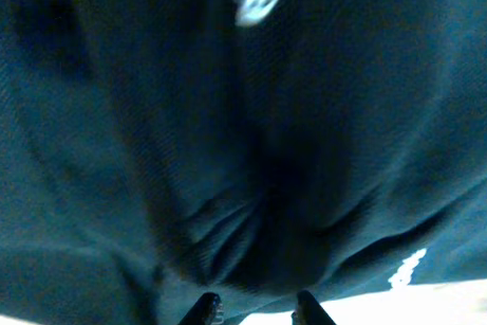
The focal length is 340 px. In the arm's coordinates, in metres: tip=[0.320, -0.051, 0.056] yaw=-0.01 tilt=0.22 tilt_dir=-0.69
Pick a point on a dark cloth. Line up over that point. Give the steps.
Dark cloth: at (168, 155)
Where the gripper would land: (231, 228)
Error right in the image ≈ -0.018 m
Error up in the image ≈ 0.032 m
Image right, in the arm's axes = (cos(yaw), sin(yaw)) = (cos(-0.01), sin(-0.01)) = (1.000, -0.010)
Image up, in the arm's axes = (-sin(yaw), cos(yaw)) = (0.010, 1.000)
Move = error right * image right + error up * image up = -0.018 * (1.000, -0.010) + 0.032 * (0.010, 1.000) = (-0.018, 0.032) m
New position = tip + move = (0.320, -0.051) + (-0.018, 0.032) = (0.302, -0.019) m
Length of the move = sqrt((-0.018)^2 + 0.032^2) = 0.037 m
Already lined up (within 0.02 m)? 0.037 >= 0.02, so no
